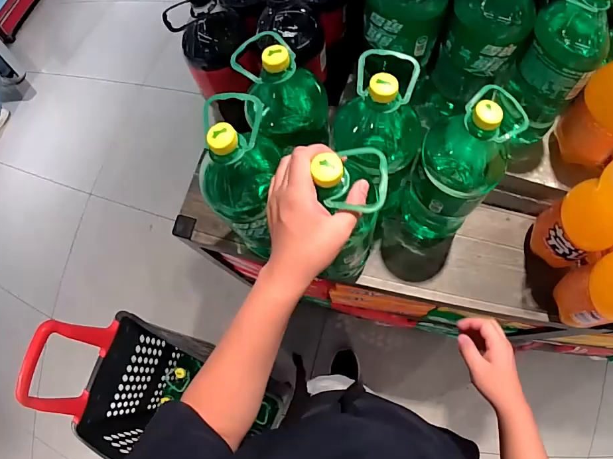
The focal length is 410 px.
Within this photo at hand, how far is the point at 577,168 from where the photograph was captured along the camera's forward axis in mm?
572

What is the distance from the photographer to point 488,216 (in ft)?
2.193

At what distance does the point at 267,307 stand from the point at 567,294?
0.504 meters

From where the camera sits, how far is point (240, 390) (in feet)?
1.263

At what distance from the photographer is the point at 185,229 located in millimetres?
702

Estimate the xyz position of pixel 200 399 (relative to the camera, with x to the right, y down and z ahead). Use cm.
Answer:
(-11.7, 17.7, 39.3)

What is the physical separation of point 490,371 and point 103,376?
0.868 m

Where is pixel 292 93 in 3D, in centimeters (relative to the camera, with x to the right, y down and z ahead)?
(-2.1, -16.8, 48.5)

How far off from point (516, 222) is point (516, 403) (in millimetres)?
358

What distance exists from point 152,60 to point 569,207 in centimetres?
188.4

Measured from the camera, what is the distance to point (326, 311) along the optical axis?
4.710 ft

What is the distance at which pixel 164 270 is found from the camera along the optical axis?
1.573 meters

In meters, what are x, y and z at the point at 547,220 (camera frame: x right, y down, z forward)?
(0.372, -0.011, 0.552)

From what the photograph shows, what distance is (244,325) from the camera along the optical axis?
387mm

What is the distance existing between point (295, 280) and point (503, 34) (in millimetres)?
375

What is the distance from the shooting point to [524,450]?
392 millimetres

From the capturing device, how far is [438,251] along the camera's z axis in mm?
658
